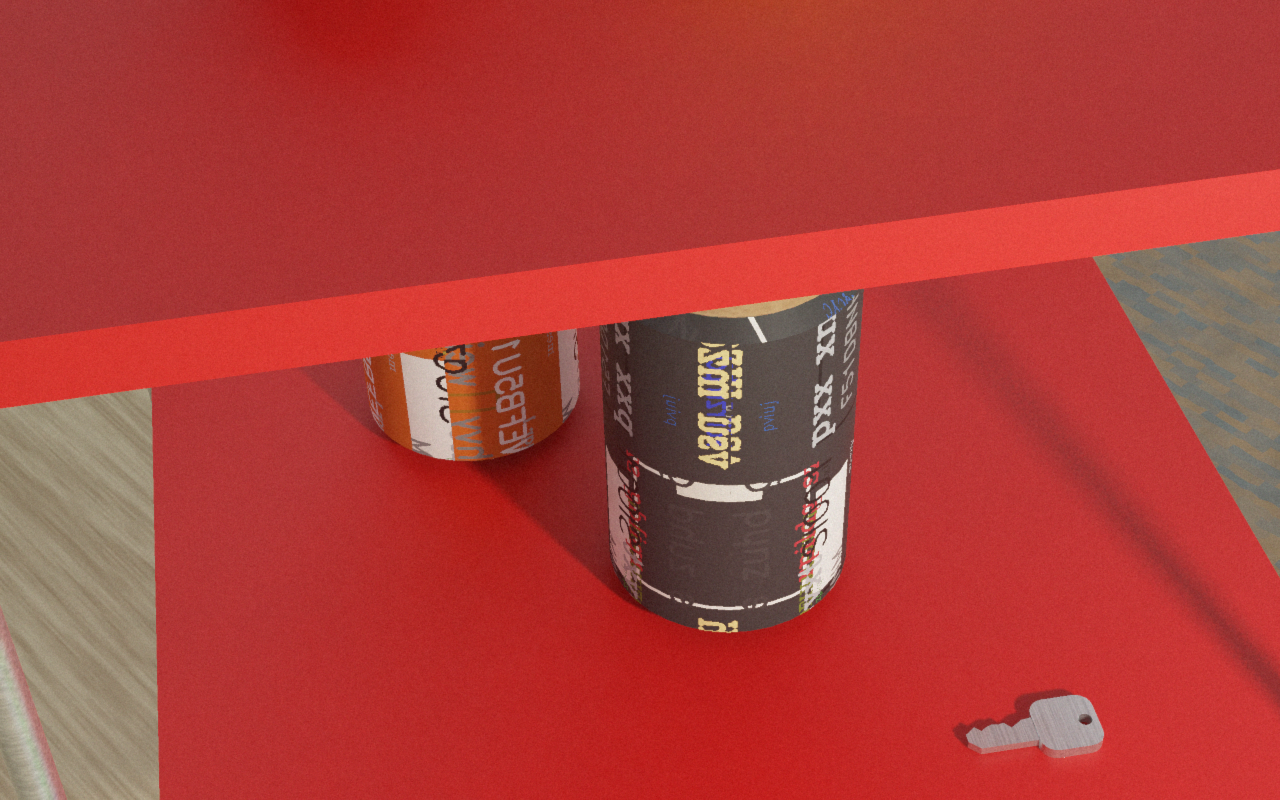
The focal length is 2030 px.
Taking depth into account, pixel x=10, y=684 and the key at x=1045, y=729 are 31.1 cm apart.
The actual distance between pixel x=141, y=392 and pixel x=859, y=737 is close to 62.6 cm.
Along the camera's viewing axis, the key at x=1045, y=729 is 57.7 cm out.
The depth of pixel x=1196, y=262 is 224.0 cm.
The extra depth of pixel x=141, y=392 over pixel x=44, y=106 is 72.5 cm.
